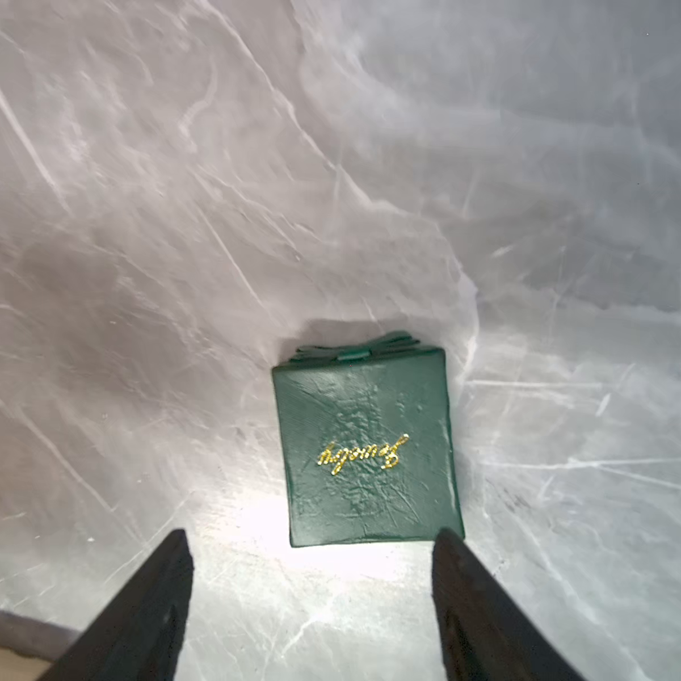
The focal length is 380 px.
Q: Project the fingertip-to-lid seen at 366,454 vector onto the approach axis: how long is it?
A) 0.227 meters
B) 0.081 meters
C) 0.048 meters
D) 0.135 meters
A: B
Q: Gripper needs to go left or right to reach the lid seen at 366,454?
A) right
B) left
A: A
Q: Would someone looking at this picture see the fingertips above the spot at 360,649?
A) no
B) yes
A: B
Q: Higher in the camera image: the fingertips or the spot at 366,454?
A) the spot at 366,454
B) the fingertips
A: A
